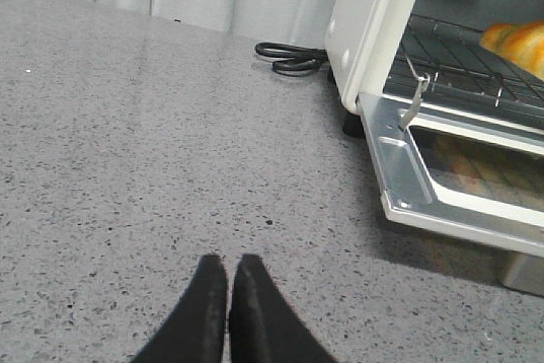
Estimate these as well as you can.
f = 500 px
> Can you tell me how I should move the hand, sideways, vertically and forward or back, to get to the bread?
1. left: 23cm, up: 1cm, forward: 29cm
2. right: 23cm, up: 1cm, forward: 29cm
2
